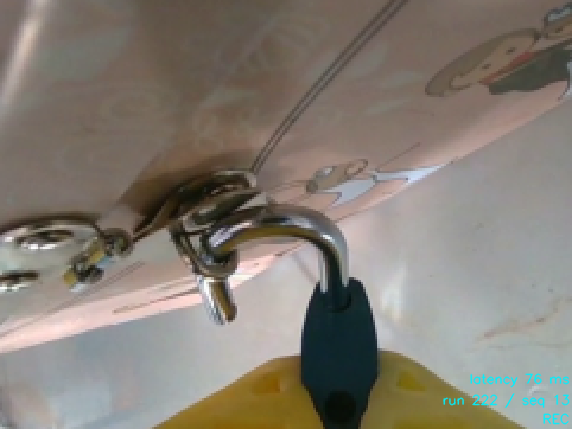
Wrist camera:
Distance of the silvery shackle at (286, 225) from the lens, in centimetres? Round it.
Approximately 8 centimeters
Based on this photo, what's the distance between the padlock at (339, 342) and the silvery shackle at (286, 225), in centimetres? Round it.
Approximately 2 centimeters
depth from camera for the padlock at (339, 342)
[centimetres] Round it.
Approximately 8 centimeters
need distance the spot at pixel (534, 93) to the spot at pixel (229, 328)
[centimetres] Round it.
Approximately 13 centimeters
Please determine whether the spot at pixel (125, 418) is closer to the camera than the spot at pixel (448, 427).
No
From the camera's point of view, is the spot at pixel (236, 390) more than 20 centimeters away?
No
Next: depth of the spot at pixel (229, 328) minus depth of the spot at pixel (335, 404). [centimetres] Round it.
Approximately 10 centimeters
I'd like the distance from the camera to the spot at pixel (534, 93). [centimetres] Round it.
Approximately 8 centimeters
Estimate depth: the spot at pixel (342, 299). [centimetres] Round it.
Approximately 9 centimeters
